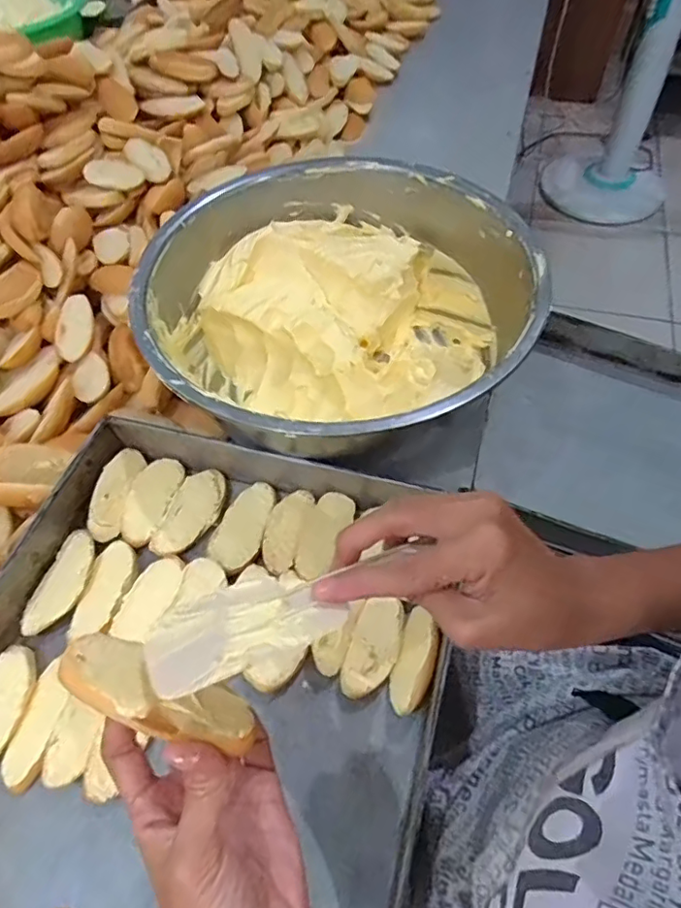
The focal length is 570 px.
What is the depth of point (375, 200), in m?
0.530
